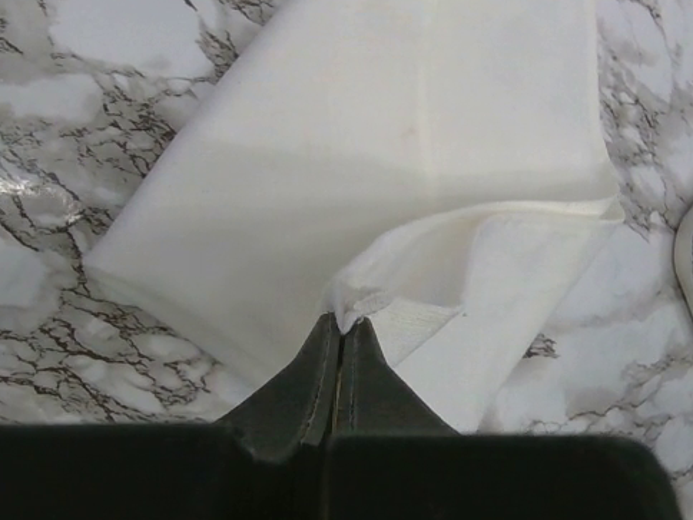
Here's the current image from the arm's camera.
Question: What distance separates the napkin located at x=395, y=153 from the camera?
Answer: 0.276 m

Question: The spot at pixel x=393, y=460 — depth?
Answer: 0.032 m

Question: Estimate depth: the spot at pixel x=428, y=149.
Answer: 0.287 m

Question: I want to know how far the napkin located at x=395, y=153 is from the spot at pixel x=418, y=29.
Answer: 0.062 m

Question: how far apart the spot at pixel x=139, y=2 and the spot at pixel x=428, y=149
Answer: 0.147 m

